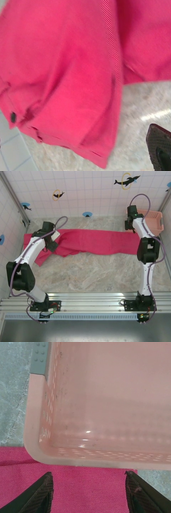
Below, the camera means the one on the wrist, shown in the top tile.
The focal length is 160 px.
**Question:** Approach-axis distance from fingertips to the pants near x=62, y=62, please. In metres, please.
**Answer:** 0.156

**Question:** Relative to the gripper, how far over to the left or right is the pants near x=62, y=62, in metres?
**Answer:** left by 0.015

